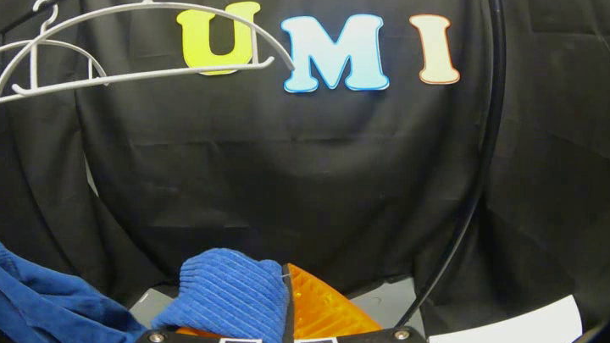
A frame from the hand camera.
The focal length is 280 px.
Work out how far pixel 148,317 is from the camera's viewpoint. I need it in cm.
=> 82.0 cm
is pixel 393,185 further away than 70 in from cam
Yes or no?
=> no
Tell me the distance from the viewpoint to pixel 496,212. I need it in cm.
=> 76.7 cm
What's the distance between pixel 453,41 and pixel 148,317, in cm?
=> 167.3 cm
